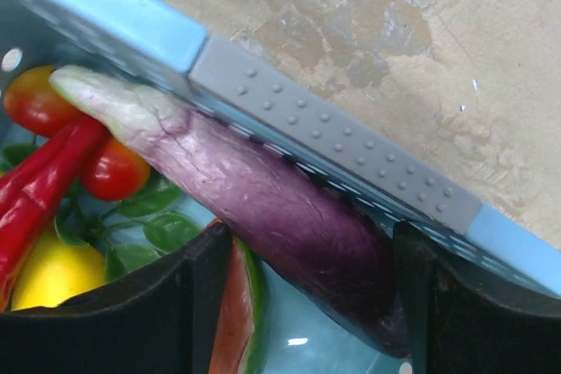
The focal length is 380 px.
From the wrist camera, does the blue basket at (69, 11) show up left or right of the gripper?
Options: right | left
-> left
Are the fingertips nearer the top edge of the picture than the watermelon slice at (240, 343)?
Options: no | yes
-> yes
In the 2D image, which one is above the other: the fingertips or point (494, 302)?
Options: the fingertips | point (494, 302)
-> the fingertips
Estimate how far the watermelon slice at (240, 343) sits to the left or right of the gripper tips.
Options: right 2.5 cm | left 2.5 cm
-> left 2.5 cm
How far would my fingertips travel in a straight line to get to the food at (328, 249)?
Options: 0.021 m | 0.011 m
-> 0.021 m
